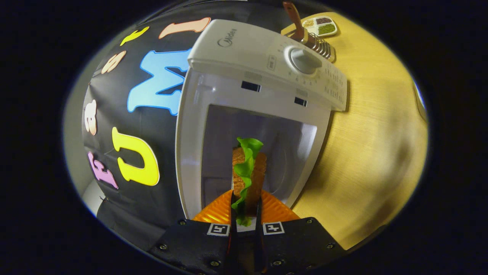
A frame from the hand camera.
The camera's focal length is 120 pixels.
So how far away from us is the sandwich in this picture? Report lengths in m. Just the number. 0.125
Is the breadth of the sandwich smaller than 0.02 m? No.
